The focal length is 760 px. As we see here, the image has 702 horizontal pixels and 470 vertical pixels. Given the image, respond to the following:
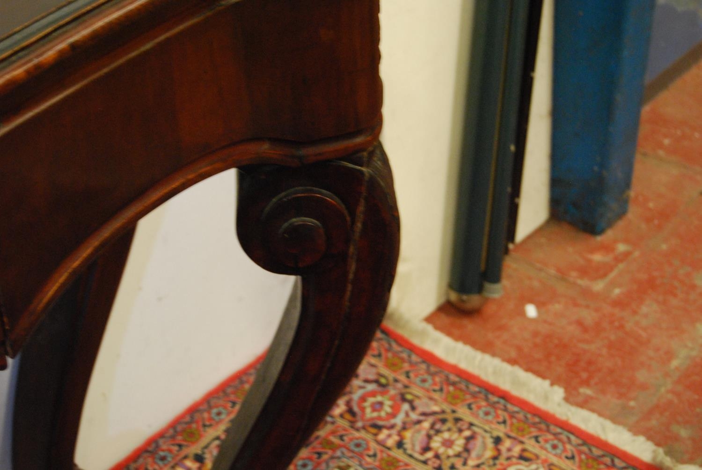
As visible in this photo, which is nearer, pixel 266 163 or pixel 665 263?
pixel 266 163

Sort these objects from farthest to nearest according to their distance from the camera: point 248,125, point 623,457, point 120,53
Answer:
point 623,457 → point 248,125 → point 120,53

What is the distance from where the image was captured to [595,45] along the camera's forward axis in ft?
5.65

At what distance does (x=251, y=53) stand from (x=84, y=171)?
121mm

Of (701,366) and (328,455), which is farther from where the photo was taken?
(701,366)

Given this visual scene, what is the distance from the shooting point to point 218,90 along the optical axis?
459 mm

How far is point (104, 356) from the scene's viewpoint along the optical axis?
119 cm

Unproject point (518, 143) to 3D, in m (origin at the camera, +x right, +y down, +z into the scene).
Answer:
(0.36, -0.20, 1.63)

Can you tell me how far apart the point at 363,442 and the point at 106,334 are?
1.56 ft

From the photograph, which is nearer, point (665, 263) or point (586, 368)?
point (586, 368)

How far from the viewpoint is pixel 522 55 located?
1.49 metres

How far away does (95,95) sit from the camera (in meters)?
0.41

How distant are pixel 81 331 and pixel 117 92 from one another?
0.55m

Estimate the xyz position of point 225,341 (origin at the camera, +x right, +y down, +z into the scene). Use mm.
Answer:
(-232, 196, 1400)

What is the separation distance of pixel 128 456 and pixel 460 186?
2.75ft

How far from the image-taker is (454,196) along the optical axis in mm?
1642

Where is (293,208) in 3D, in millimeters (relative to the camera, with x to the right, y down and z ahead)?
(-41, -19, 531)

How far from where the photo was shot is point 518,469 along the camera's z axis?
1.27 metres

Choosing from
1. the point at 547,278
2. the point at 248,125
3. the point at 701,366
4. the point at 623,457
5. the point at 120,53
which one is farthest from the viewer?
the point at 547,278

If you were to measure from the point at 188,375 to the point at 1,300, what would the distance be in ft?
3.16

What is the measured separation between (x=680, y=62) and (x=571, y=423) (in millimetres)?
1850

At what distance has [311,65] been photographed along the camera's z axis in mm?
476

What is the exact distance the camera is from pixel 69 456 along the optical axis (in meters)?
0.99
